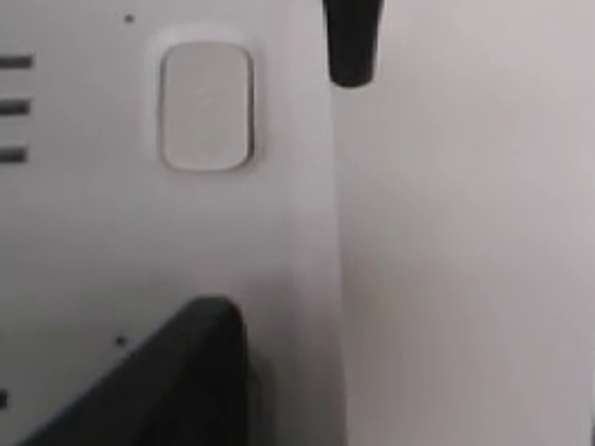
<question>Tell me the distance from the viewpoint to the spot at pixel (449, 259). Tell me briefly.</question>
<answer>The camera is 16.2 centimetres from the spot at pixel (449, 259).</answer>
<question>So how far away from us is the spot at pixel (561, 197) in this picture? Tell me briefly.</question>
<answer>Estimated at 16.5 centimetres.</answer>
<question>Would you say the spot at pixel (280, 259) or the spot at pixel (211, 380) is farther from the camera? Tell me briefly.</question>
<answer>The spot at pixel (280, 259) is the more distant one.</answer>
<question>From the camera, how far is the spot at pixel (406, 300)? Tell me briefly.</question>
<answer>I'd say 16.0 centimetres.</answer>
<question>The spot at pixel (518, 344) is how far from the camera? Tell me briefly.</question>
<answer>The camera is 15.8 centimetres from the spot at pixel (518, 344).</answer>
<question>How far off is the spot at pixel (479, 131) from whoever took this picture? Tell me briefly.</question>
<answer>It's 16.8 centimetres away.</answer>
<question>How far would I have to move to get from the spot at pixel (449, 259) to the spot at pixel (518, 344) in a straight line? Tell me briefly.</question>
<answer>Best guess: 1.5 centimetres.</answer>
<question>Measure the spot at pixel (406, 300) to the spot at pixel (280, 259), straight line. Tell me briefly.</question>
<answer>Close to 3.2 centimetres.</answer>
